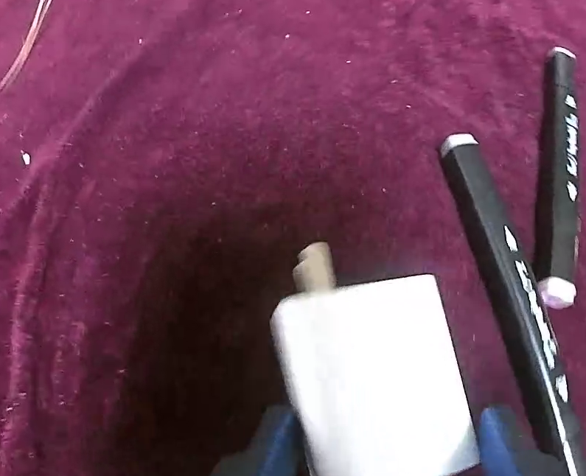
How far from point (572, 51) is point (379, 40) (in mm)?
128

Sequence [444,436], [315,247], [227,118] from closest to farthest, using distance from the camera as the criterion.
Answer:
[444,436], [315,247], [227,118]

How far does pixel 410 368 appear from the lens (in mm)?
108

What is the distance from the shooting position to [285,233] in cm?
15.5

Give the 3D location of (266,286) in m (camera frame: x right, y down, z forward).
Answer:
(-0.009, 0.015, 0.147)

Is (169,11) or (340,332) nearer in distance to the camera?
(340,332)

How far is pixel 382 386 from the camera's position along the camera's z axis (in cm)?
10.5

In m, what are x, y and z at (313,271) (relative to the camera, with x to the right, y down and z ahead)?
(0.006, 0.010, 0.131)

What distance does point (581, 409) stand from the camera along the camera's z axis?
13.7 centimetres

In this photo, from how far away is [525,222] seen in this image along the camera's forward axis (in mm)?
166

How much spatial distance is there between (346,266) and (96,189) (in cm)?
9.5

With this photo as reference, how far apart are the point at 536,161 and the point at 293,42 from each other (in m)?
0.12

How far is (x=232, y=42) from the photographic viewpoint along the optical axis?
18.8cm

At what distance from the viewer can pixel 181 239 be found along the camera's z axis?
0.495 feet

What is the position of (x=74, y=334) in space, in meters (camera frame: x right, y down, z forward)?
(-0.073, 0.028, 0.135)

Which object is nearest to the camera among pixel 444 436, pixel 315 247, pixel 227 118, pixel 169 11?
pixel 444 436

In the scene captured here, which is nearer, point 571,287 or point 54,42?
point 571,287

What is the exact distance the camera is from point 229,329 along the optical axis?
141 millimetres

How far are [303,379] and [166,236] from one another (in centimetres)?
7.2

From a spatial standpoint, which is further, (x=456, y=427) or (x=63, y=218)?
(x=63, y=218)

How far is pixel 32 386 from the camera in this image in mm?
126

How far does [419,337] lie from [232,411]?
0.06 metres

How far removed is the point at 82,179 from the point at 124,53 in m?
0.06
